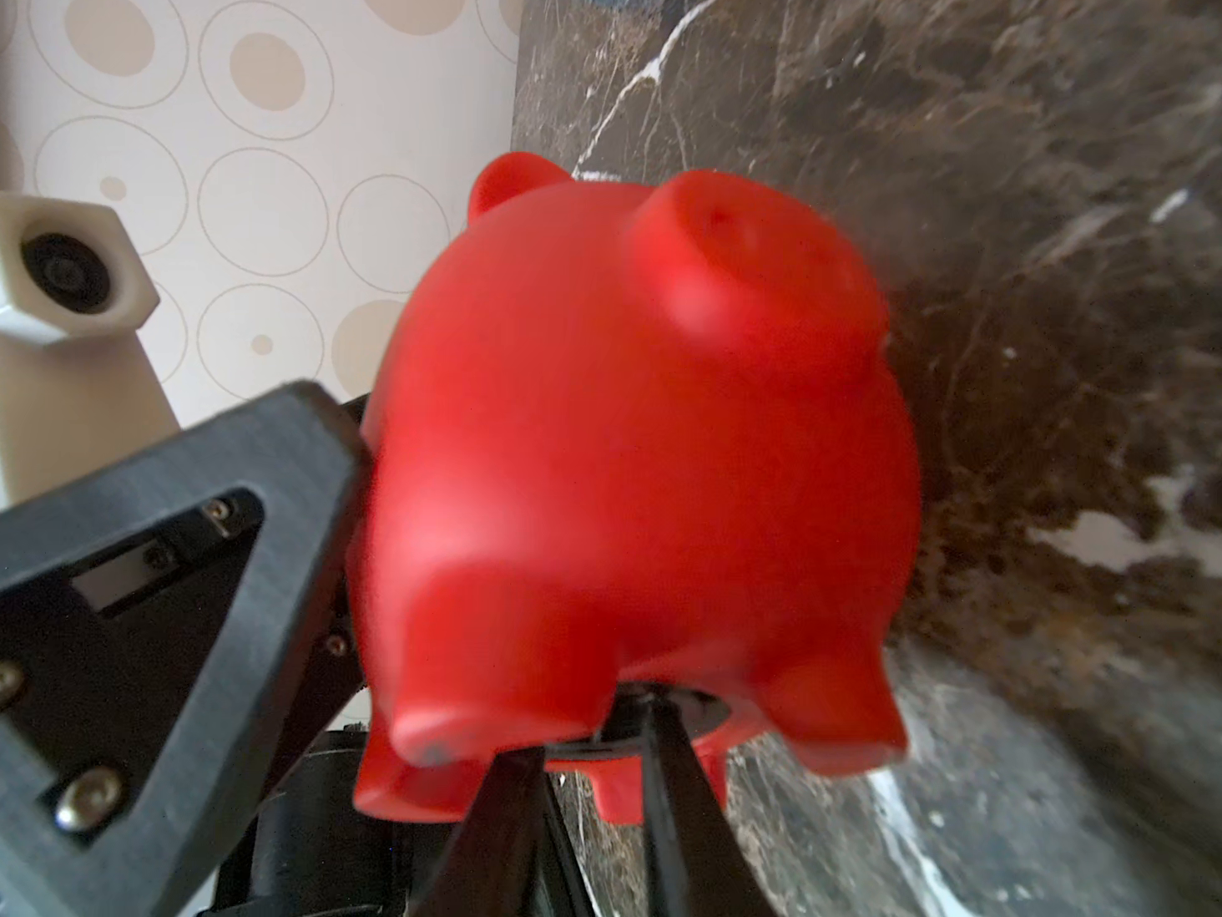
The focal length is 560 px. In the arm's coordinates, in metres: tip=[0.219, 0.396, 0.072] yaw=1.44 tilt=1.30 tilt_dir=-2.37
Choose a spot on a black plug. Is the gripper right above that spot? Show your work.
Black plug: pixel (702, 711)
Spot straight below the gripper: (595, 736)
Gap right in the picture ≈ 0.010 m
Gap up in the picture ≈ 0.005 m
Picture right, in the arm's axes = (cos(yaw), sin(yaw)) = (cos(1.44), sin(1.44)) = (0.130, 0.991)
Picture up, in the arm's axes = (-sin(yaw), cos(yaw)) = (-0.991, 0.130)
Move = gap right · picture right + gap up · picture up = 0.010 · (0.130, 0.991) + 0.005 · (-0.991, 0.130) = (-0.004, 0.011) m
Target = tip + move = (0.219, 0.396) + (-0.004, 0.011) = (0.215, 0.407) m
Length of the move = √((-0.004)² + 0.011²) = 0.012 m
Lined up (within 0.02 m)? 0.012 < 0.02, so yes
